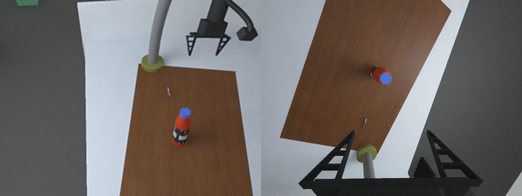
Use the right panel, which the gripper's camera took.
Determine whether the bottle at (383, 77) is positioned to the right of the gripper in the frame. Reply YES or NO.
NO.
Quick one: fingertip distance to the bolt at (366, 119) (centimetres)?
35.1 centimetres.
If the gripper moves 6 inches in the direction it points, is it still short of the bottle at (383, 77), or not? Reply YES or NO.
YES.
